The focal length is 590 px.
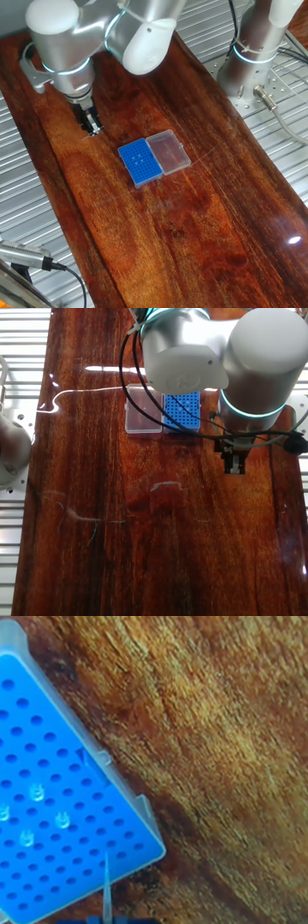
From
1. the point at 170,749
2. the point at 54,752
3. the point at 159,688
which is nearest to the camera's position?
the point at 54,752

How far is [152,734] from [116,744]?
17 mm

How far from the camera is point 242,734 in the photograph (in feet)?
0.924

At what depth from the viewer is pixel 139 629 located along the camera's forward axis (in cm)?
24.2

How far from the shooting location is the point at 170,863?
1.062ft

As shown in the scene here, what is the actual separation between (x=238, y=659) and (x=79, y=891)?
129 mm

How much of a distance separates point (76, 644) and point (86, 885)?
4.38 inches

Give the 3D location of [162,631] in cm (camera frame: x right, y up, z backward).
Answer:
(0.3, 5.7, -24.4)

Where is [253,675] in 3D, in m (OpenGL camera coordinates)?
(0.044, 0.042, -0.264)

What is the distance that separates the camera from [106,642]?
24.2 cm

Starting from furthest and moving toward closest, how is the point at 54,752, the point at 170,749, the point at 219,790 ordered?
1. the point at 219,790
2. the point at 170,749
3. the point at 54,752

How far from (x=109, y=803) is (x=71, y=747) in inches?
1.30

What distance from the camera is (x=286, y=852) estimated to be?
33.4 cm

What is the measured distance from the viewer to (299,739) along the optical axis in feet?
0.950

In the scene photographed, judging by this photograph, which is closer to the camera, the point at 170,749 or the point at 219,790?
the point at 170,749

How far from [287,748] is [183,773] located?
0.171ft

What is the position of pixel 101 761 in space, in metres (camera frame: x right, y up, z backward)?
(-0.021, 0.003, -0.237)

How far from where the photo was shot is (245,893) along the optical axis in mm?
349

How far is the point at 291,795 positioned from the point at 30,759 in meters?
0.146

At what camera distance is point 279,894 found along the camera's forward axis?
35.5 centimetres

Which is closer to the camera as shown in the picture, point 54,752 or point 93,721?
point 54,752

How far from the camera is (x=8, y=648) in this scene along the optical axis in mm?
202

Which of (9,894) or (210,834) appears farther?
(210,834)
